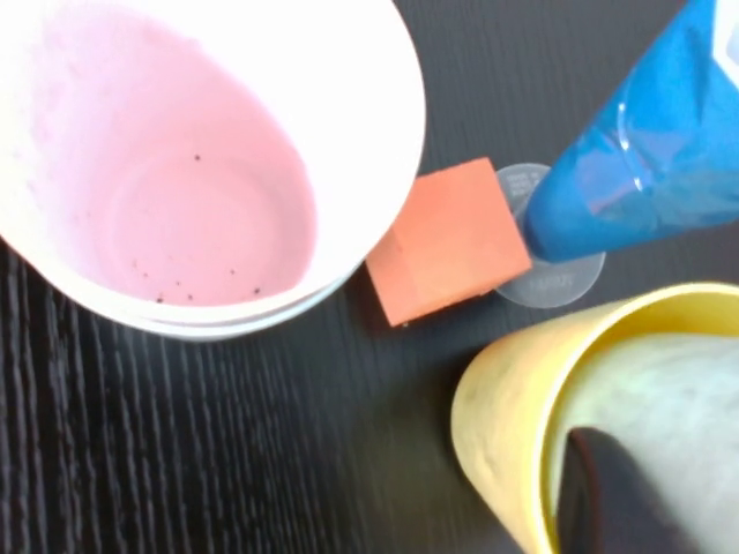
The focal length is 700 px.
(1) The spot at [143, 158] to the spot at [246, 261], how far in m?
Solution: 0.039
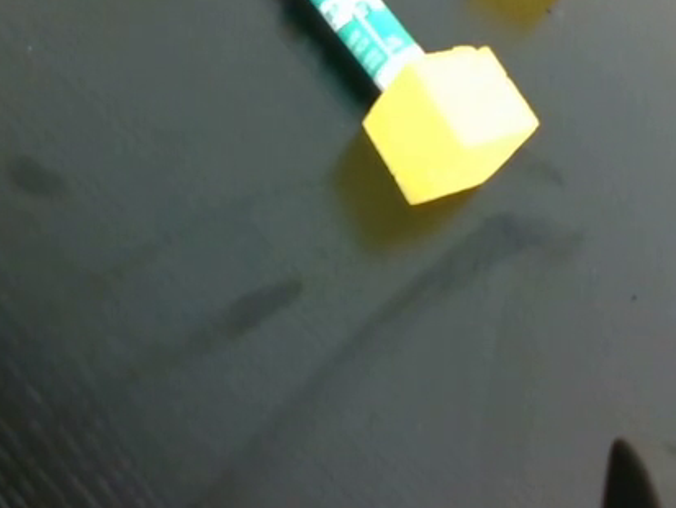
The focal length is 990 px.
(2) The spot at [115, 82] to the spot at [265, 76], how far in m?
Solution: 0.050
